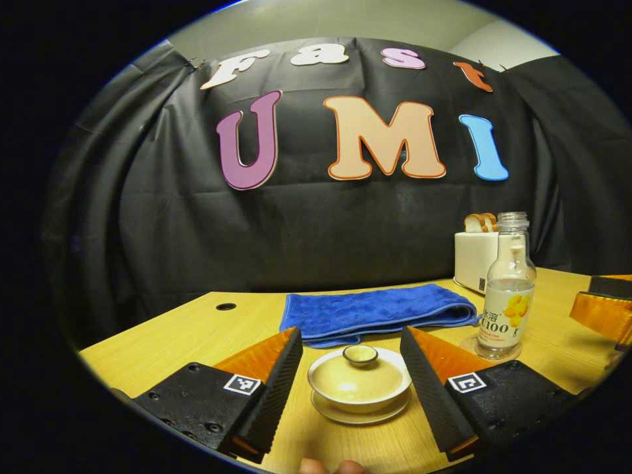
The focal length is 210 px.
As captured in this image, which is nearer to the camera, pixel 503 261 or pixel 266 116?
pixel 503 261

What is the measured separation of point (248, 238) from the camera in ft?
2.020

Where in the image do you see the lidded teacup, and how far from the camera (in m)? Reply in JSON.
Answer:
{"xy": [360, 382], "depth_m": 0.117}

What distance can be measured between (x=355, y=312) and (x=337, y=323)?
0.169 feet

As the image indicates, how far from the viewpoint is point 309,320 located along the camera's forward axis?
339mm

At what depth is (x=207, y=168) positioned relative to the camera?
601 millimetres

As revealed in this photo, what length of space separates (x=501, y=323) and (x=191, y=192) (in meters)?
0.813

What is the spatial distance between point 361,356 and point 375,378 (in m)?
0.024

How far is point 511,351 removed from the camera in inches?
5.22

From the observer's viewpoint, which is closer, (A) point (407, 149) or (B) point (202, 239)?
(A) point (407, 149)

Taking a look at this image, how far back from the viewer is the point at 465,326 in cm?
25.0

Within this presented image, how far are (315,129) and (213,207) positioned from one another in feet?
1.327

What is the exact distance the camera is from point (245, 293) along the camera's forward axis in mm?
627

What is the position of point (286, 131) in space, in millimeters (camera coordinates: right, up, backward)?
(-102, 354, -561)

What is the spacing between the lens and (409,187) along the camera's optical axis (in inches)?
21.85

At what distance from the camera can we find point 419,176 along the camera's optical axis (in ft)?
1.794

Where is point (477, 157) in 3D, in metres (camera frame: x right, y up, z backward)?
(0.523, 0.317, -0.512)

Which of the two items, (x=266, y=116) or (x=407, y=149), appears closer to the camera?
(x=266, y=116)

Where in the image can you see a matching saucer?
[360, 416]
